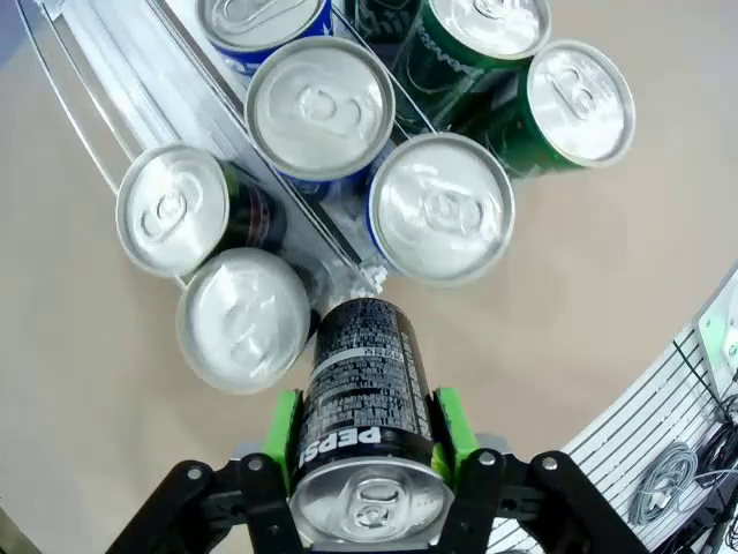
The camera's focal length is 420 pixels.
How far from the camera would you say the black metal Pepsi can located at (367, 434) is? Say it as you would aloud.
four inches

Would the surface at (370, 500) be farther from the viewpoint than the surface at (625, 191)?
no

Can you tell if the surface at (97, 349) is more than 8 inches away from the camera?
yes

Range to the surface at (526, 443)? Say it as you would aloud.
twelve inches

Find the distance between the surface at (254, 88) and the camera. Say it as you would aloud.
five inches

How far is the surface at (625, 191) away from the black metal Pepsi can located at (367, 434)? Say it as you would aloud.
twelve inches

Tell me how far into the scene the surface at (334, 423) sits, measured from the camera. Say it as you would aloud.
four inches

For this image, determine the depth of the surface at (85, 279). Say it as you would aloud.
eleven inches

